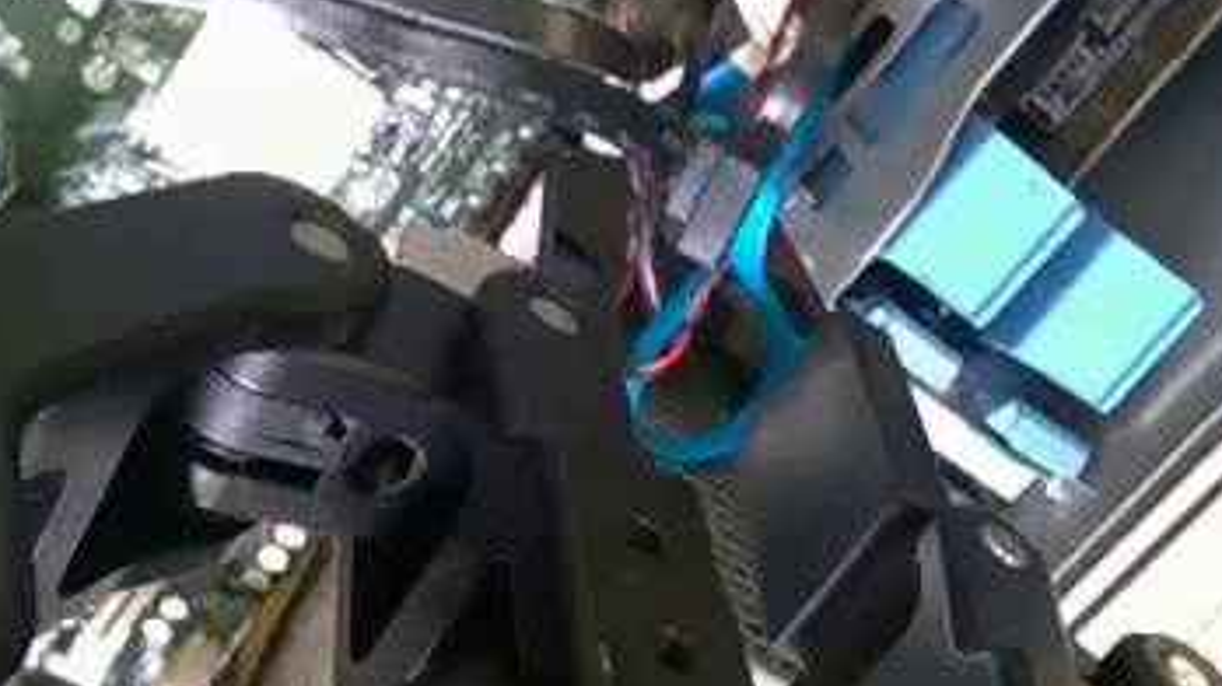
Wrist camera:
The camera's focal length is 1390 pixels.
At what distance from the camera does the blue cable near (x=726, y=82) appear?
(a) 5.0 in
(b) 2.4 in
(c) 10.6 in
(c) 10.6 in
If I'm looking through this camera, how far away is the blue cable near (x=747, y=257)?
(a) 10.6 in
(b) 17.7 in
(a) 10.6 in
